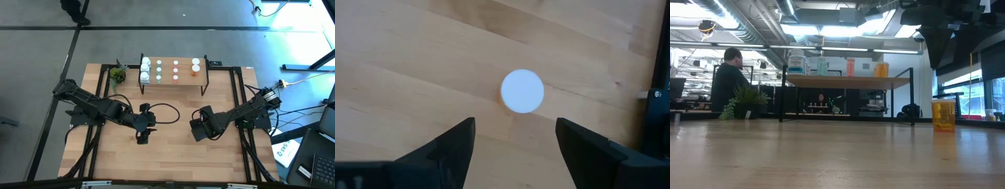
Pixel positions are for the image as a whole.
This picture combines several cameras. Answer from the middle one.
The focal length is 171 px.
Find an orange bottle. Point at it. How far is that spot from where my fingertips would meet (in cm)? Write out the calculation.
Where the fingertips would meet: pixel (518, 122), depth ≈ 10.9 cm
Orange bottle: pixel (522, 91), depth ≈ 17.3 cm
Forward = object depth - fingertip depth = 17.3 - 10.9 = 6.4 cm
Right of the fingertips ≈ 1.0 cm
Down from the fingertips ≈ -2.0 cm
Straight-line distance = sqrt(forward^2 + right^2 + down^2) = sqrt(6.4^2 + 1.0^2 + (-2.0)^2) = 6.8 cm
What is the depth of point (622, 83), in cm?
26.1
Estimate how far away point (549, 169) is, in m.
0.24
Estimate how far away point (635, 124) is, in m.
0.26
